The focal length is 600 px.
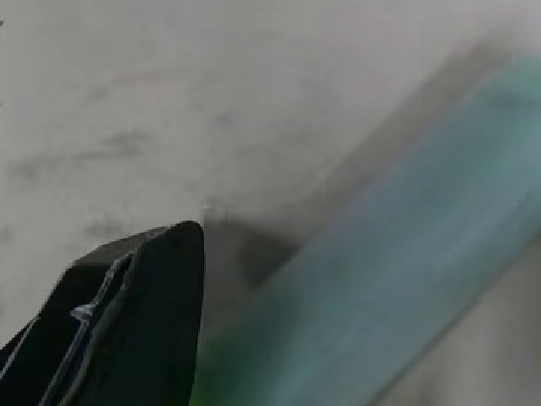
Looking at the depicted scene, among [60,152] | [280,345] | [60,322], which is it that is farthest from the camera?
[60,152]

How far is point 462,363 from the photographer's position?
0.092 m

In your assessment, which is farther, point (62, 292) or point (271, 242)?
point (271, 242)

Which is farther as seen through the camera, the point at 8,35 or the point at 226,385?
the point at 8,35

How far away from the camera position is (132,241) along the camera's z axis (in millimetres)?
81

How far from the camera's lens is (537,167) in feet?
0.281

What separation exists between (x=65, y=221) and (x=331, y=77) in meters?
0.057

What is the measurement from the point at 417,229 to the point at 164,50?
62 mm

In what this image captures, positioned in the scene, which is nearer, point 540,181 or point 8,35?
point 540,181

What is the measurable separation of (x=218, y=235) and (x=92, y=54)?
0.154 ft

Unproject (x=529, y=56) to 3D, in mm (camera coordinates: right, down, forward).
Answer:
(45, -25, 98)

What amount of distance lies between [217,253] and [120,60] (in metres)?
0.044

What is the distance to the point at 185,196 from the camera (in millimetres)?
110

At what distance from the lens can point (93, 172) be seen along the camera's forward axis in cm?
11.5

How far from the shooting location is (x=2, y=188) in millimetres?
119

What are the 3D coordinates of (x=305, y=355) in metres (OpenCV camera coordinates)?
(0.005, 0.022, 0.085)

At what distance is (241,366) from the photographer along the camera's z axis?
0.089 meters

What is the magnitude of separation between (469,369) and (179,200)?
5.8 centimetres

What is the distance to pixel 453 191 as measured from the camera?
0.087m

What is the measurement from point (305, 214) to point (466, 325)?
3.2 centimetres

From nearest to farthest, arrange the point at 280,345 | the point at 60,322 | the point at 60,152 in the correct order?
1. the point at 60,322
2. the point at 280,345
3. the point at 60,152

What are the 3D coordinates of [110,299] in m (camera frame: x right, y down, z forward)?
(-0.018, 0.011, 0.070)

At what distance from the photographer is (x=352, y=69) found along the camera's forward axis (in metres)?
0.107
